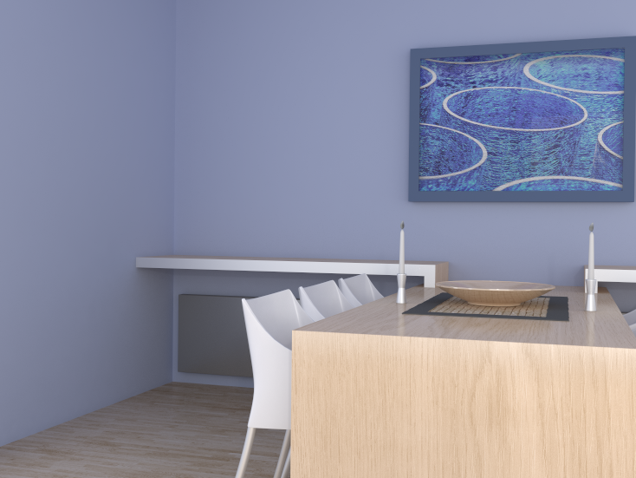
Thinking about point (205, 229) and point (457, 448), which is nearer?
point (457, 448)

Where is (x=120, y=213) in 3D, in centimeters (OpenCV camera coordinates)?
(-115, -15, 452)

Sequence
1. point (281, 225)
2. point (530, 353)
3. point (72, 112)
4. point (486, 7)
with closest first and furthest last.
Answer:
1. point (530, 353)
2. point (72, 112)
3. point (486, 7)
4. point (281, 225)

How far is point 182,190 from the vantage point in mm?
5092

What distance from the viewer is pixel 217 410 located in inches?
170

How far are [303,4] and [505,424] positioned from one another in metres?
3.37

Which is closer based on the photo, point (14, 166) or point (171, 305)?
point (14, 166)

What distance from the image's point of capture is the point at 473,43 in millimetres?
4478

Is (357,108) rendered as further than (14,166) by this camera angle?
Yes

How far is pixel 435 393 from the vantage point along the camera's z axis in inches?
87.5

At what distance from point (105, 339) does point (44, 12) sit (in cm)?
179

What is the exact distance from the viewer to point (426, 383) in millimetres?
2230

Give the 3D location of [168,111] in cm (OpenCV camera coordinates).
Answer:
(-97, -83, 502)

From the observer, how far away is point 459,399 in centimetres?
220

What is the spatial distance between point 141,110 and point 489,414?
324cm

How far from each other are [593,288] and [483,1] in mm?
2165

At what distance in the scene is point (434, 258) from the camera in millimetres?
4567

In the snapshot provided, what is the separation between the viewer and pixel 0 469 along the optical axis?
3.27m

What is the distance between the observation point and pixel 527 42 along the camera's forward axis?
431cm

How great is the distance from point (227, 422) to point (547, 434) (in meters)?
2.28

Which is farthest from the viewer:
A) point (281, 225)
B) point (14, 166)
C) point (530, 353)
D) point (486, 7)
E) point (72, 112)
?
point (281, 225)

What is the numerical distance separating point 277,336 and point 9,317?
1492 millimetres

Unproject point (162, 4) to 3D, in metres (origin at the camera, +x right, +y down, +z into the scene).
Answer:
(-0.99, -1.49, 4.93)
